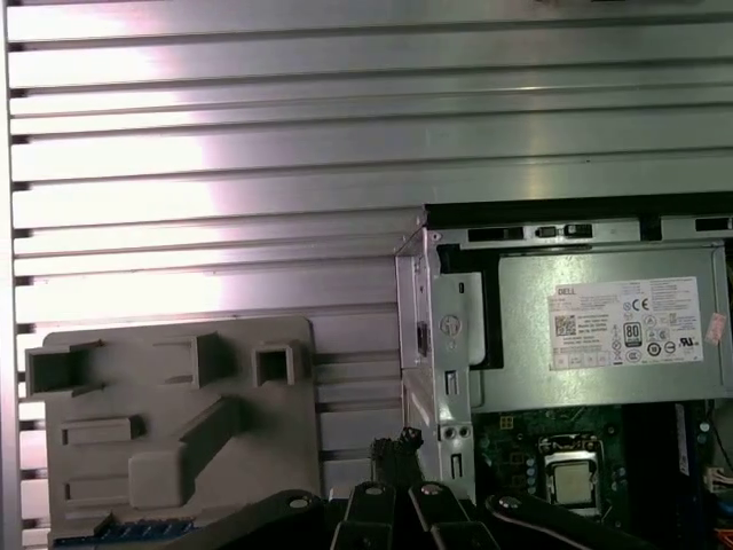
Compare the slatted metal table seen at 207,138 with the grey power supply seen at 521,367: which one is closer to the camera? the grey power supply
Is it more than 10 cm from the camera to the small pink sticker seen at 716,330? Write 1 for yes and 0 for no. 1
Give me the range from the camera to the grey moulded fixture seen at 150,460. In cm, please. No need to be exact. 23 cm
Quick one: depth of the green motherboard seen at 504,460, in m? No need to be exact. 0.36 m
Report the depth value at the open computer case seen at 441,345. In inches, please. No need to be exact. 8 in
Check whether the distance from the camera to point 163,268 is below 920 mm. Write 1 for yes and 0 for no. 1
